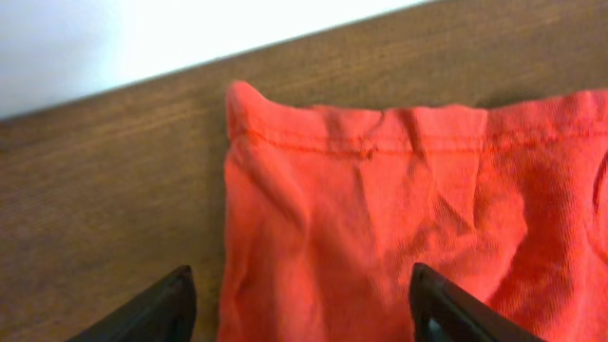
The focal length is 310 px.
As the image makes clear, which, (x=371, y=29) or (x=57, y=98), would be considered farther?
(x=371, y=29)

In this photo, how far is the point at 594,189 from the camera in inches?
5.10

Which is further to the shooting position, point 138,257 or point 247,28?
point 247,28

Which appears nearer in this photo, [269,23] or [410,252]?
[410,252]

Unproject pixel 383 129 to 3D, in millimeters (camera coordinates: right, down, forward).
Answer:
(34, -18, 132)

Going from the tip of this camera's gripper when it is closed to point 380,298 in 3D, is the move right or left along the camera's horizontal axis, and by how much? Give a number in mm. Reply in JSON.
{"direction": "right", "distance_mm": 30}

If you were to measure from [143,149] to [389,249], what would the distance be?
10.9cm

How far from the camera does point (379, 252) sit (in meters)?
0.122

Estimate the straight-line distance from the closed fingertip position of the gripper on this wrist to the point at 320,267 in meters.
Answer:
0.024

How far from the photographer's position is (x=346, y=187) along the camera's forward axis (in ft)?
0.420

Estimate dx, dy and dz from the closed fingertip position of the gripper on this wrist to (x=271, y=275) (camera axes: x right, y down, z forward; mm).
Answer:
(-11, 5, 21)

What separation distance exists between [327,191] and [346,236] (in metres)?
0.019

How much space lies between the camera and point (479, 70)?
0.153 m

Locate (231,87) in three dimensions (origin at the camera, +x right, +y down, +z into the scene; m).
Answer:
(-0.033, -0.038, 0.138)

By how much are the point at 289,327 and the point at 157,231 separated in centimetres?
6.2

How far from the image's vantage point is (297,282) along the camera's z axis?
4.55 inches

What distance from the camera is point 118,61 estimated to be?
13.0cm

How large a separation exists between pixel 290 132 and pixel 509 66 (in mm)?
119

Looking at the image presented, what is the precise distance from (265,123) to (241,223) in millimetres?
43

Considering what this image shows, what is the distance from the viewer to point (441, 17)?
0.163 meters

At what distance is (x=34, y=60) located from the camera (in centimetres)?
11.7

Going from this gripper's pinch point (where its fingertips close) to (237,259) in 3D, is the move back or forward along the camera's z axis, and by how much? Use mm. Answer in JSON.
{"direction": "forward", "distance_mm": 22}

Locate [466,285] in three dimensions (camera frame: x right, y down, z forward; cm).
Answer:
(6.3, 4.4, 11.9)

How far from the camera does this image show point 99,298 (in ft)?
0.365
